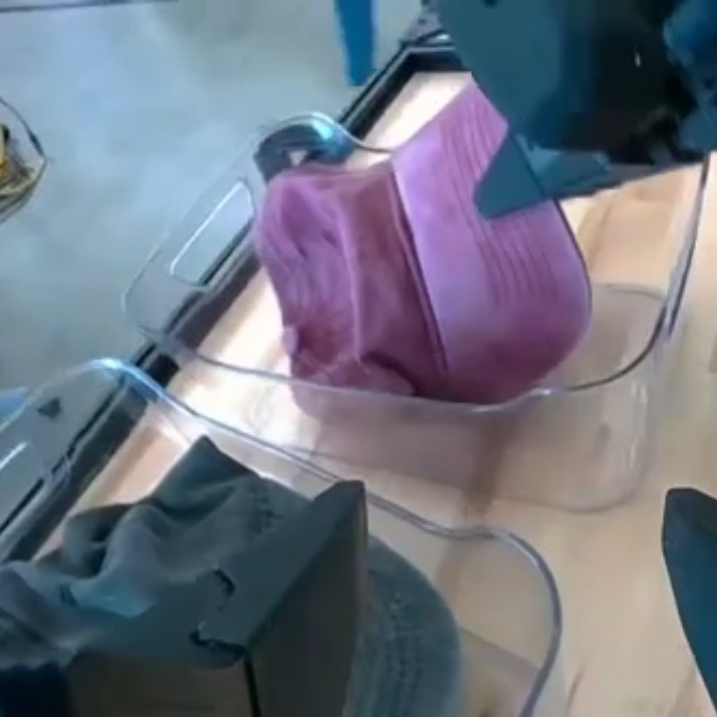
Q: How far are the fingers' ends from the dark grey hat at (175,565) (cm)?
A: 19.3 centimeters.
